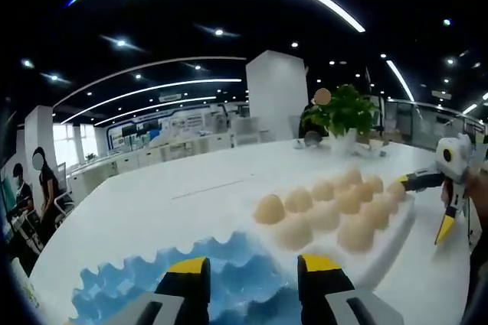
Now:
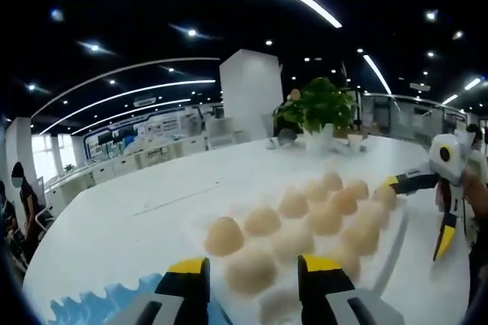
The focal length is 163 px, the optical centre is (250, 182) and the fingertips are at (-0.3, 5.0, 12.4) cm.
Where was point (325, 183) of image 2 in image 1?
[349, 178]
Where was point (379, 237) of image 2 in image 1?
[389, 219]
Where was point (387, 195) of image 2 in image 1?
[398, 190]
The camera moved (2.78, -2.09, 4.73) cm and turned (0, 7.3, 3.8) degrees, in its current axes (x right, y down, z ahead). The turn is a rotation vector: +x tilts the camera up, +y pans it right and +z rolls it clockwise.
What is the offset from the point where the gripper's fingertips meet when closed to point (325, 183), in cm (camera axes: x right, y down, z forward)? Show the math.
In image 1: (349, 178)
Lens distortion: too large to triangulate
Depth by eye ~ 25.2 cm
Right of the camera ~ 12.7 cm
Down from the camera ~ 0.2 cm
From the fingertips = (right, down, depth) - fingertips = (12.7, 0.2, 25.2) - (-0.3, 5.0, 12.4) = (13.0, -4.8, 12.8) cm
Between the fingers? no
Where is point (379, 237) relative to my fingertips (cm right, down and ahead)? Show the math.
In image 1: (389, 219)
Lens distortion: too large to triangulate
Depth by eye ~ 13.0 cm
Right of the camera ~ 14.3 cm
Down from the camera ~ 6.1 cm
From the fingertips = (right, down, depth) - fingertips = (14.3, 6.1, 13.0) - (-0.3, 5.0, 12.4) = (14.6, 1.1, 0.6) cm
Between the fingers? no
